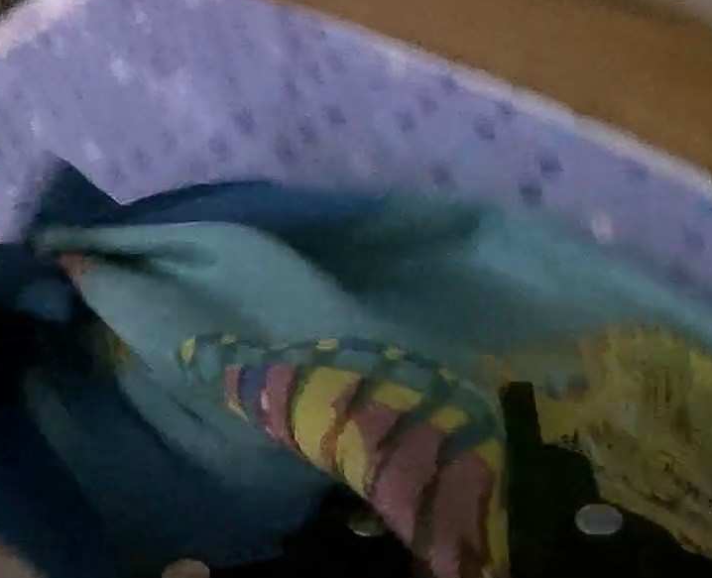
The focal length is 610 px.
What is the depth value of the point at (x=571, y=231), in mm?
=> 267 millimetres
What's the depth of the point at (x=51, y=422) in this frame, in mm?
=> 231 millimetres
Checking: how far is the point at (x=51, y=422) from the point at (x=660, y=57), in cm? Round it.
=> 34 centimetres
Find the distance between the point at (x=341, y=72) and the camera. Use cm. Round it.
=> 38 centimetres
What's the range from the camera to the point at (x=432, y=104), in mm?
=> 347 millimetres
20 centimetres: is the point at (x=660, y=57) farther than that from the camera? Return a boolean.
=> True
